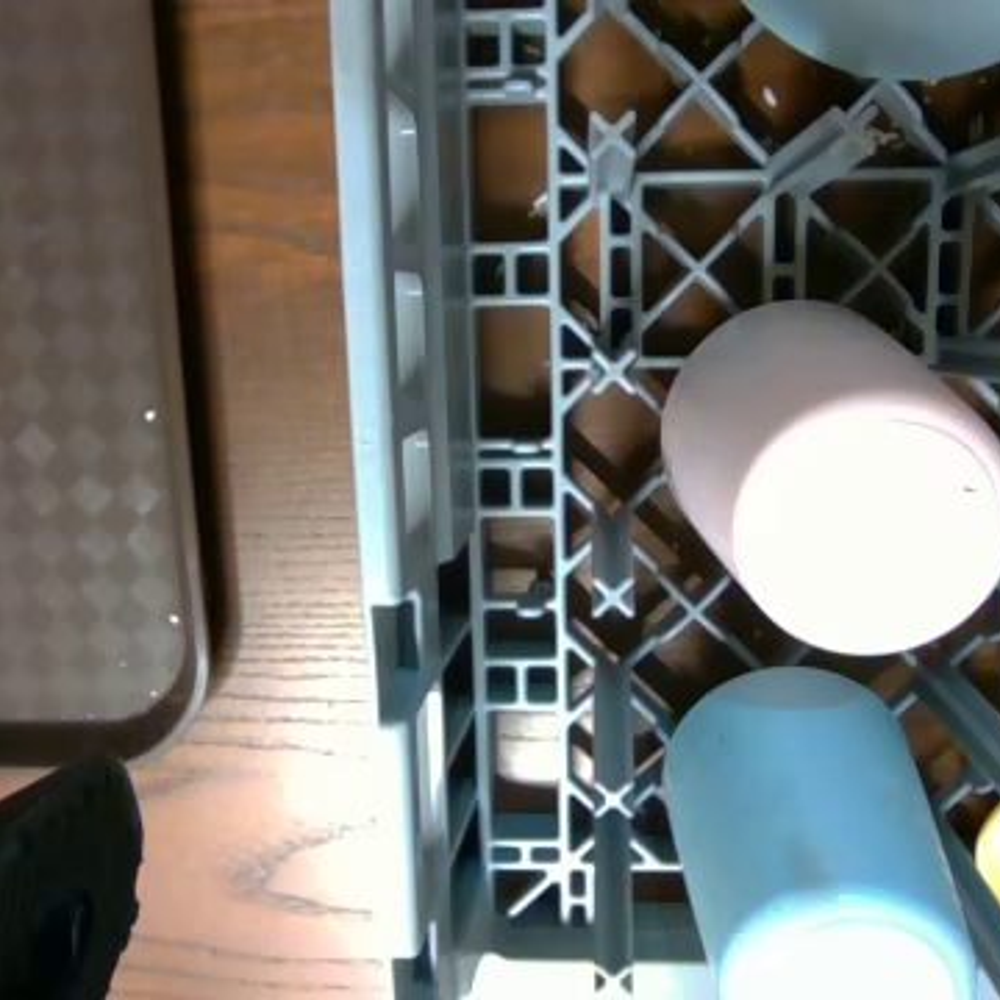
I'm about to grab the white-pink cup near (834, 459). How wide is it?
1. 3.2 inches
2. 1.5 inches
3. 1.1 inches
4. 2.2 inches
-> 4.
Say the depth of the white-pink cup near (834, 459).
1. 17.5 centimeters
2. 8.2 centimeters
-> 1.
